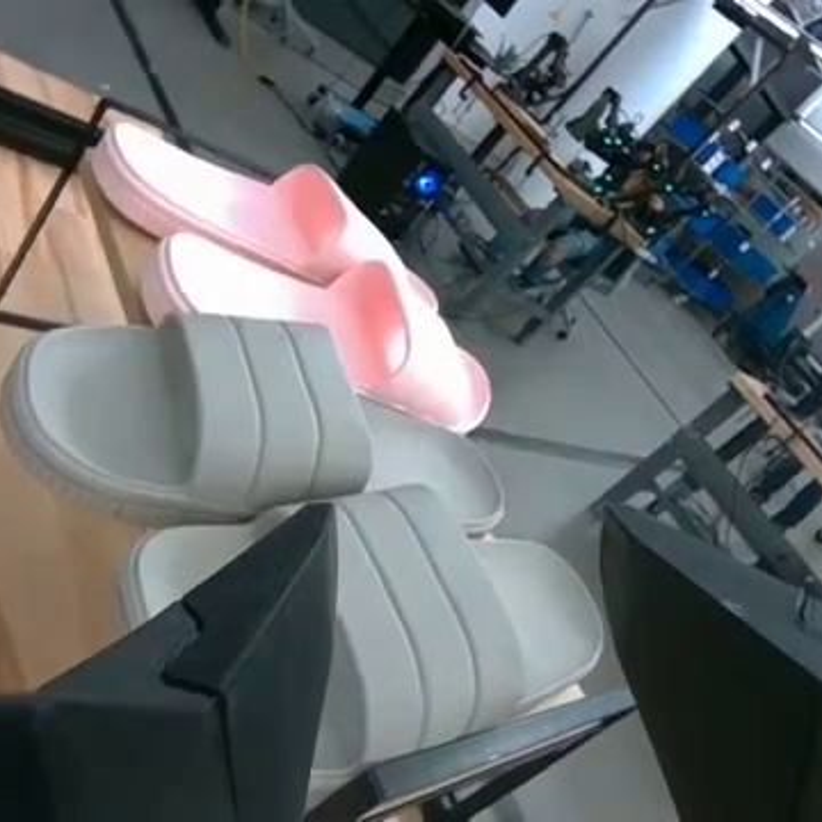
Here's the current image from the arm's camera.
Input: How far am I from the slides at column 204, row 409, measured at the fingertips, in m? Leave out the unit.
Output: 0.187
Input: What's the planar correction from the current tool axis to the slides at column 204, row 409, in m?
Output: 0.089 left and 0.042 down
